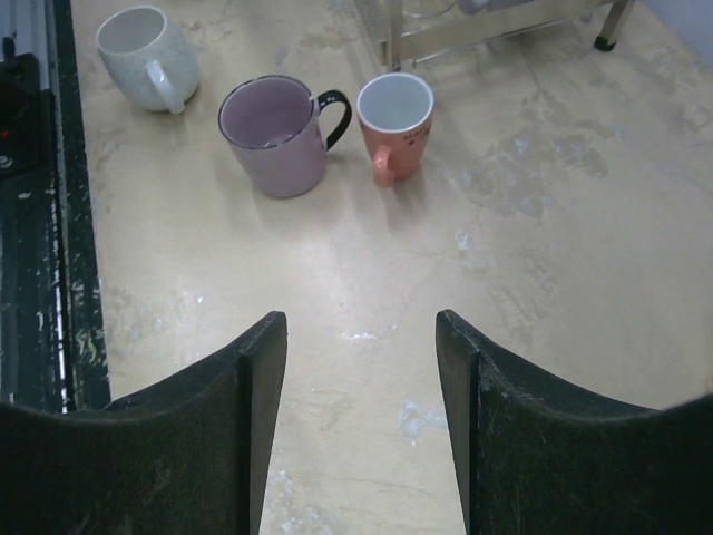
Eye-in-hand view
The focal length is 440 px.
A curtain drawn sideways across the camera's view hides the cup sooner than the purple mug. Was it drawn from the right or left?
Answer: left
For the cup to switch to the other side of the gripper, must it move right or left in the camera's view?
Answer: right
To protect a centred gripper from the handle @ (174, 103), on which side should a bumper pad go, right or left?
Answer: left
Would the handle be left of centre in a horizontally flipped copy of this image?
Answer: no
